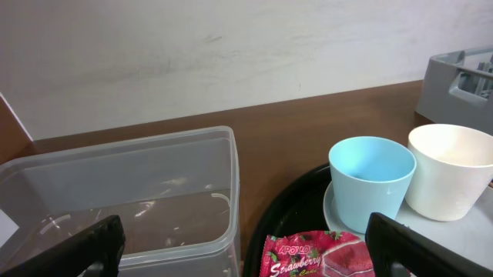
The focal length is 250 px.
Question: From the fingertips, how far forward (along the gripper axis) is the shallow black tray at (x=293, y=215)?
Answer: 6 inches.

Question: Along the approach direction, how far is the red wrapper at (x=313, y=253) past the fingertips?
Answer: 4 inches.

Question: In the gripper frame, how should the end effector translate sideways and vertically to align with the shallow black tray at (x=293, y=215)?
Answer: 2 inches right, then 6 inches down.

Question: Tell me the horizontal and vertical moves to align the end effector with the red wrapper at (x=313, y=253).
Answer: 3 inches right, then 5 inches down.

